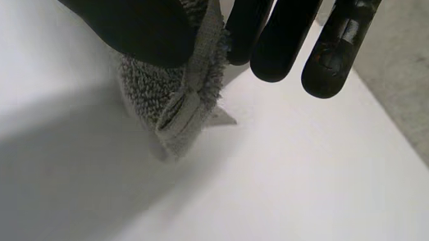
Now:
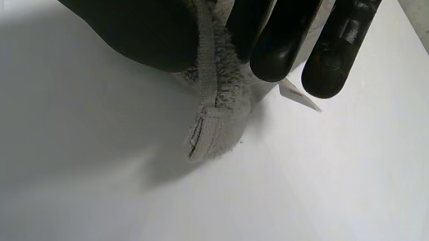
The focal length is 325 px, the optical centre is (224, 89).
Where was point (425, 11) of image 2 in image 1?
[367, 62]
